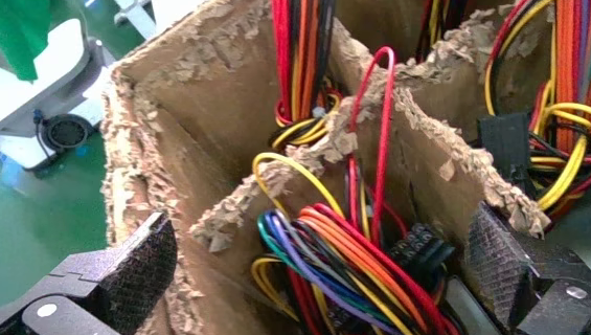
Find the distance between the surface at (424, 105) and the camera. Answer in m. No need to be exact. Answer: Its depth is about 0.18 m.
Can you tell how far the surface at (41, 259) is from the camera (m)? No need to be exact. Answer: Roughly 1.51 m from the viewpoint.
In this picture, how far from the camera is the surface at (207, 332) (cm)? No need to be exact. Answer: The surface at (207, 332) sits about 15 cm away.
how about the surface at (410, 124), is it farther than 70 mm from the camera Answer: Yes.
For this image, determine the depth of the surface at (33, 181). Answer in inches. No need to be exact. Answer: Its depth is about 70 in.
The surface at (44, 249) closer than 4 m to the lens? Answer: Yes.
